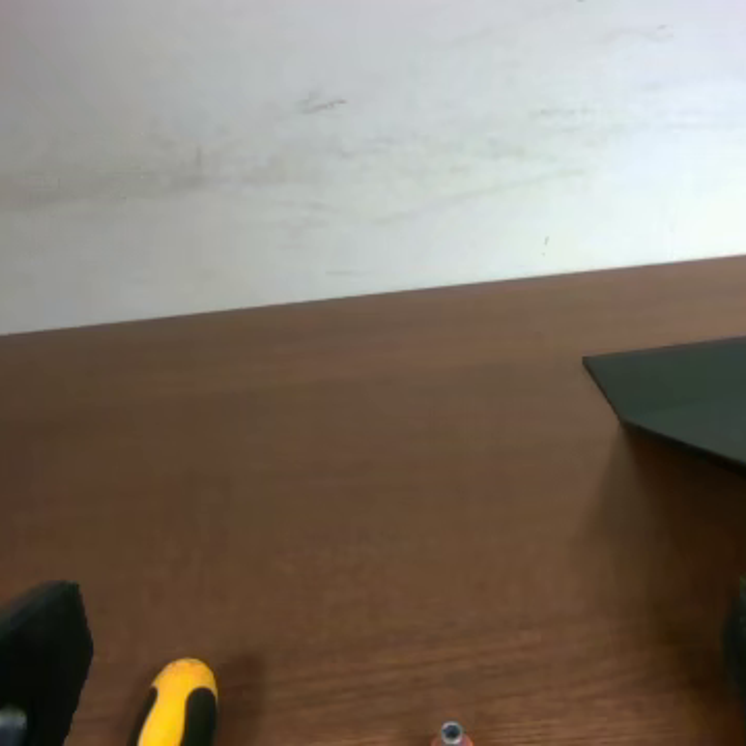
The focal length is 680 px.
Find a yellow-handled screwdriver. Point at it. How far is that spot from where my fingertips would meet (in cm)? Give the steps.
Where the fingertips would meet: pixel (404, 613), depth ≈ 9.5 cm
Yellow-handled screwdriver: pixel (193, 695), depth ≈ 24.5 cm
Forward = object depth - fingertip depth = 24.5 - 9.5 = 15.0 cm
Right of the fingertips ≈ -7.9 cm
Down from the fingertips ≈ 8.4 cm
Distance = √(forward² + right² + down²) = √(15.0² + (-7.9)² + 8.4²) = 18.9 cm
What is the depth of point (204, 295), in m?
0.628
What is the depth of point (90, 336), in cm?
61.1
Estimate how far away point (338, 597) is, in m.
0.319
